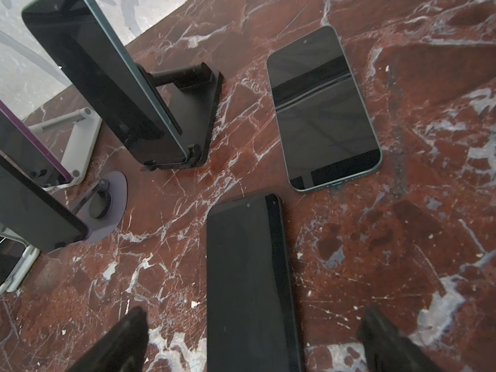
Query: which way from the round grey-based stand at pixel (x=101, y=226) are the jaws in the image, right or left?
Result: Right.
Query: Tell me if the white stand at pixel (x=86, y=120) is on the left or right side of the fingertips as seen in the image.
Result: Left.
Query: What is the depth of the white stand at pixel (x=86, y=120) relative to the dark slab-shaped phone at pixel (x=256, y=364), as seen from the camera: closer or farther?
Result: Farther.
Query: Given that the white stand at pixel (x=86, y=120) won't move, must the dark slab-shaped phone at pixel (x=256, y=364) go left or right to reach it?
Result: Left.
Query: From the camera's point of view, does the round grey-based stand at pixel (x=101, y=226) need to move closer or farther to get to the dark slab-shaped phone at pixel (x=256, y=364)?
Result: Closer.
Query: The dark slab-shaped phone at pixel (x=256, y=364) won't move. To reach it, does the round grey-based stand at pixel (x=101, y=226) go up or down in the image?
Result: Down.
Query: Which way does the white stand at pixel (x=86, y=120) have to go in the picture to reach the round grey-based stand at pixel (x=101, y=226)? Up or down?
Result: Down.
